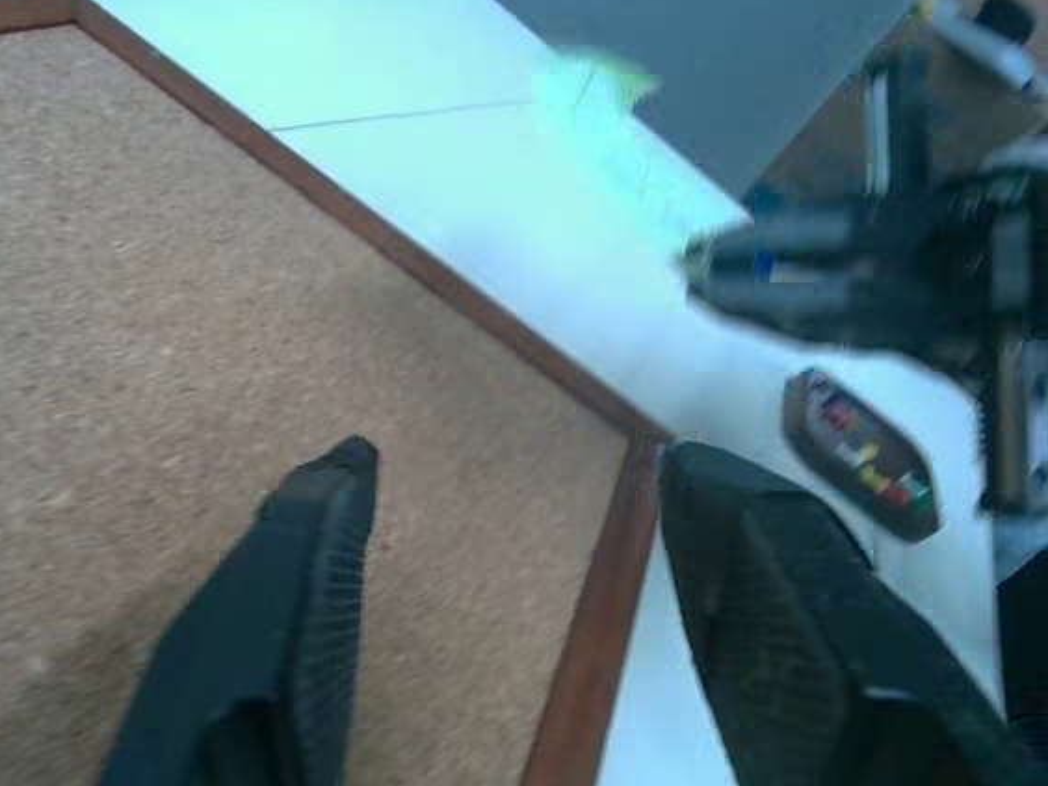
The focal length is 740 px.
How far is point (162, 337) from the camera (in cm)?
19.4
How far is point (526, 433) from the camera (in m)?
0.248
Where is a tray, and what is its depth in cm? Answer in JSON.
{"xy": [863, 456], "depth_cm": 37.2}
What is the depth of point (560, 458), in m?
0.248
